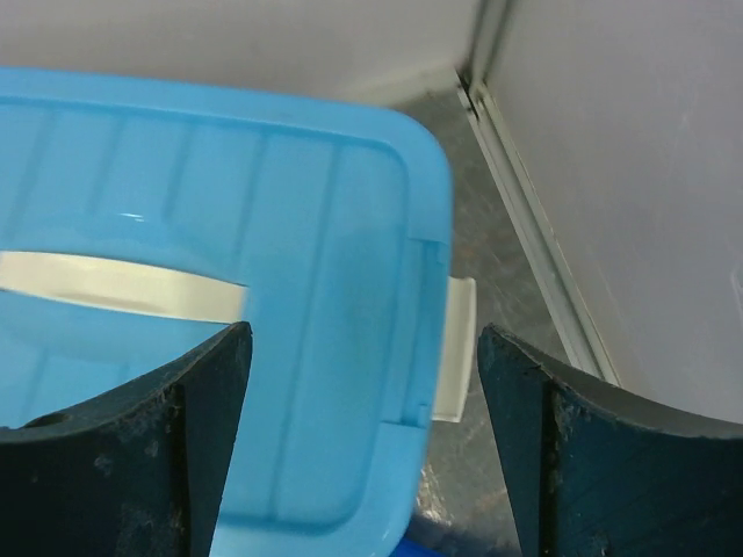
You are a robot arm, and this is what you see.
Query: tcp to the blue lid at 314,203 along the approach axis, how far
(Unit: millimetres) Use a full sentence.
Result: Along the tool axis, the blue lid at 314,203 sits beyond the tool tip by 101 mm.
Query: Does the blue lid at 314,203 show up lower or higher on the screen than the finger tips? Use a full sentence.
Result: The blue lid at 314,203 is higher in the image.
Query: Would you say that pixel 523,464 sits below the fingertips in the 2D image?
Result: Yes.
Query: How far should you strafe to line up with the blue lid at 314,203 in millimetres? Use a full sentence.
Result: The off-center distance of the blue lid at 314,203 from the gripper centerline is 26 mm left.
